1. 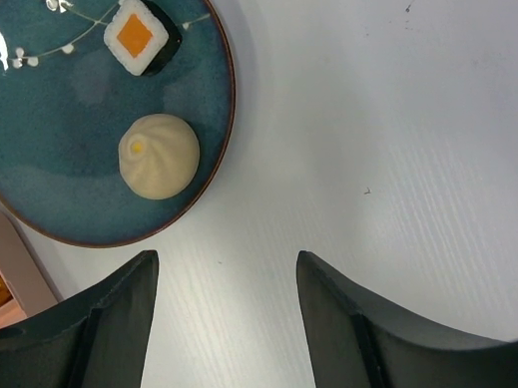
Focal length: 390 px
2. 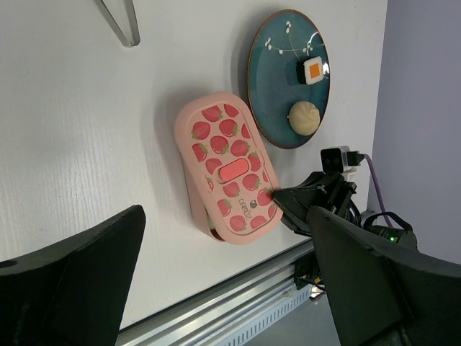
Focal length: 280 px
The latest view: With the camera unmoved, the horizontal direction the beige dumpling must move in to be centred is left.
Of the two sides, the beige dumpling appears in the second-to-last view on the left.
